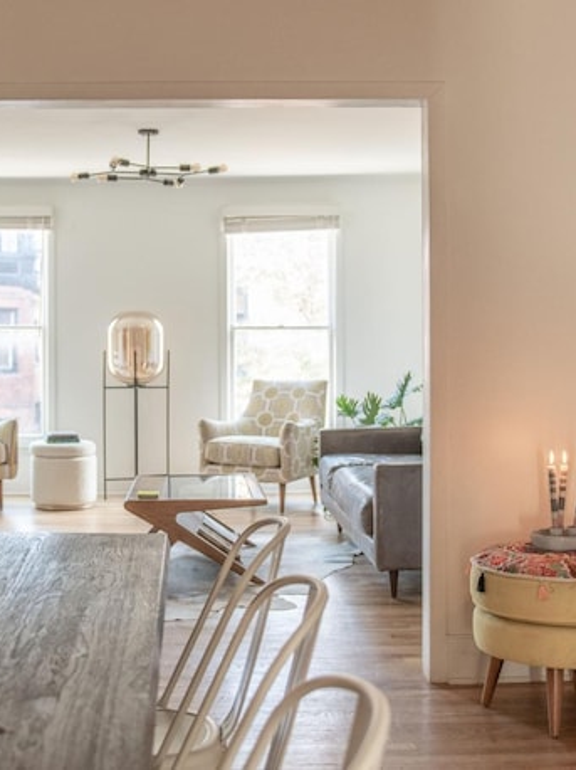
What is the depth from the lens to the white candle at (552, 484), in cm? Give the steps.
Opposite edges: (551, 450), (555, 529)
Real size across the view ~ 26.7 cm
Size in the image = sqrt((555 - 551)**2 + (529 - 450)**2) = 79 px
Focal length ~ 1100 px
Depth = focal length * real size / size in the image = 1100 * 26.7 / 79 = 371.8 cm
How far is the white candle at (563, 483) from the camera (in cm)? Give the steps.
Opposite edges: (564, 449), (562, 527)
Real size across the view ~ 26.4 cm
Size in the image = sqrt((564 - 562)**2 + (527 - 449)**2) = 78 px
Depth = focal length * real size / size in the image = 1100 * 26.4 / 78 = 372.3 cm
